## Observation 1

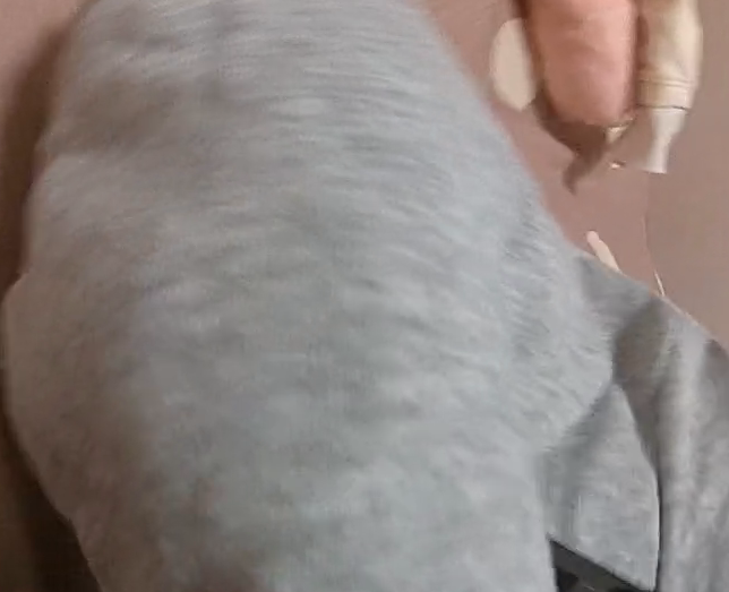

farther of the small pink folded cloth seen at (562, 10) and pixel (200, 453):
The small pink folded cloth seen at (562, 10).
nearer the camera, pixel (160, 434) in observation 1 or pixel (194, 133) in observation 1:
Pixel (160, 434) in observation 1.
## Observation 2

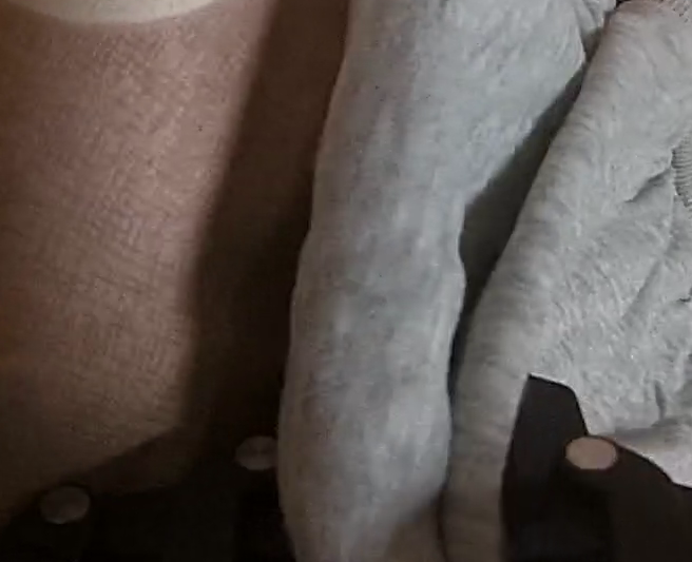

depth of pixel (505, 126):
103 mm.
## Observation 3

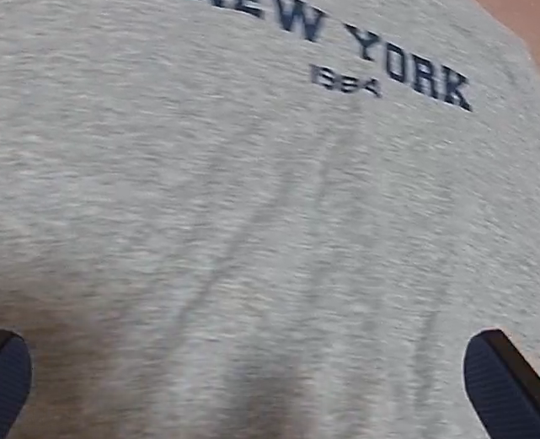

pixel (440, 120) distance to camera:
322 mm.
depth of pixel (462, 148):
321 mm.
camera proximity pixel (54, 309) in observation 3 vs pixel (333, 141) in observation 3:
Pixel (54, 309) in observation 3.
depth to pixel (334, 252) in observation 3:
238 mm.
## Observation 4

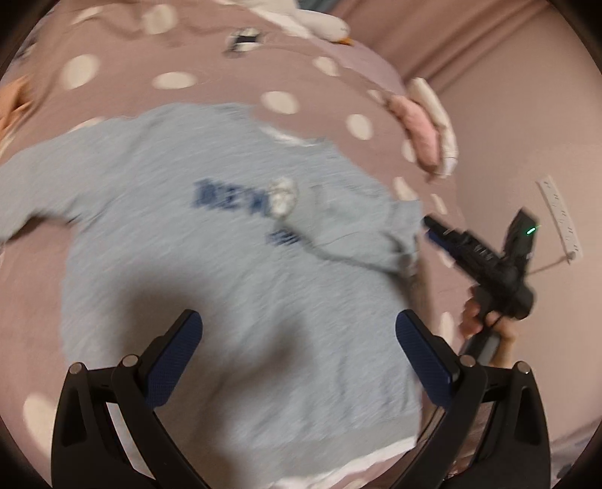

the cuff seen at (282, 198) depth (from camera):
272 mm.
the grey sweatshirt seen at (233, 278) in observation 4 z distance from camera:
200 mm.
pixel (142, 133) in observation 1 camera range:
108 mm.
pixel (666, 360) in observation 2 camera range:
171 mm.
